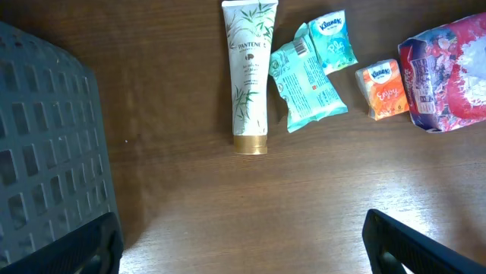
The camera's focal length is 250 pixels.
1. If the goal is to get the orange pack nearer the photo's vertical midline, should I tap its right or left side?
right
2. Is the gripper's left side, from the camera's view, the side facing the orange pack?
no
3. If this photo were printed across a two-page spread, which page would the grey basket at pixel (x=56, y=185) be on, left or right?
left
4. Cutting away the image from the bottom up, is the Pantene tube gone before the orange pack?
no
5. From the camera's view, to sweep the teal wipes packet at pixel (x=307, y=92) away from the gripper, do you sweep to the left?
no
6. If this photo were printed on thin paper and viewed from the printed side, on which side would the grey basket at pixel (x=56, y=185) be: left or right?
left
